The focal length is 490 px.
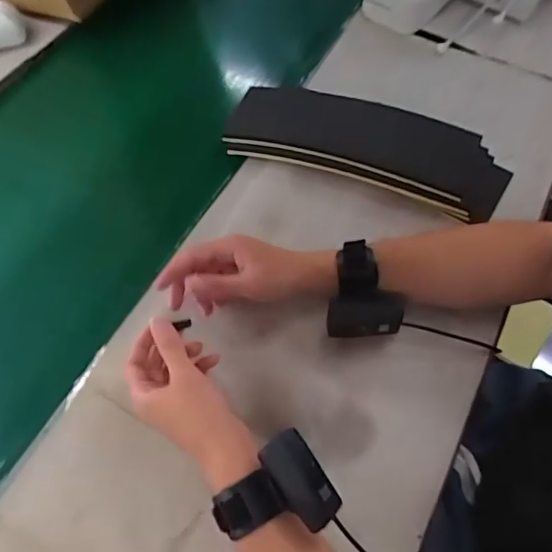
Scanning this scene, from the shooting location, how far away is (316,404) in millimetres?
464

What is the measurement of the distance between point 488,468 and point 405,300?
202 millimetres

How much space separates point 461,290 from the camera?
476 millimetres

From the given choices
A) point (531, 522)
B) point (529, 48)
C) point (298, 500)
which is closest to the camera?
point (298, 500)

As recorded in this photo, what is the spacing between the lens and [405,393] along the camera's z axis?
1.541 feet

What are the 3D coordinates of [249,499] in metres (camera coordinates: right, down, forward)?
(-0.020, 0.164, 0.357)

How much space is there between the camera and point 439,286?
18.74 inches

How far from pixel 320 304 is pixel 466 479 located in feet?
0.770

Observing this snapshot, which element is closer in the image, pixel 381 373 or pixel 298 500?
pixel 298 500

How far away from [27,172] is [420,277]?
1.939 ft

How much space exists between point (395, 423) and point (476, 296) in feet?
0.478

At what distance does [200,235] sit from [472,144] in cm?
33.4

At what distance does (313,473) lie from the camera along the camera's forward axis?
1.177ft

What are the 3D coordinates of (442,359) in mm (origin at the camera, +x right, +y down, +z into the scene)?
(163, 82, 479)

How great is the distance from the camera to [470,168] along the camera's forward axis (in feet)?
1.871

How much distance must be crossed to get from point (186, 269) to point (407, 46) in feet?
1.591

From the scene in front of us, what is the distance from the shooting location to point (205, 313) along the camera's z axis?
494mm

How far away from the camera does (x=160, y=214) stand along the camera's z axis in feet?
2.552

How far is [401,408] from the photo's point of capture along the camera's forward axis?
46.4 cm

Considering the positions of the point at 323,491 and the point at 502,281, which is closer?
the point at 323,491

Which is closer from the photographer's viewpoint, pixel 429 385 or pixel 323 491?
pixel 323 491

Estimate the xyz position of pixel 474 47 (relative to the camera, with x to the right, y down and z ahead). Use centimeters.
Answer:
(27.9, -32.1, 68.5)

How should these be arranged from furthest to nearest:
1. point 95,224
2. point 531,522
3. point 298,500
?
point 95,224 → point 531,522 → point 298,500
